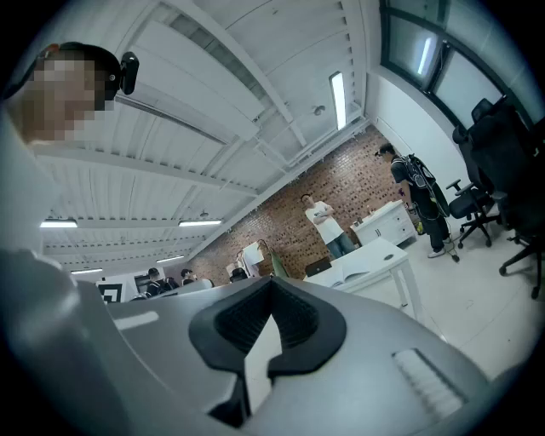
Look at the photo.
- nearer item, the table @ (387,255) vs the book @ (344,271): table
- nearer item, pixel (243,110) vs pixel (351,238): pixel (243,110)
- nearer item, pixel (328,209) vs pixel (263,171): pixel (328,209)
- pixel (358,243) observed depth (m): 2.31
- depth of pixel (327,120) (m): 2.23
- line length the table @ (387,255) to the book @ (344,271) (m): 0.31
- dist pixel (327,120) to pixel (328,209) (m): 1.88
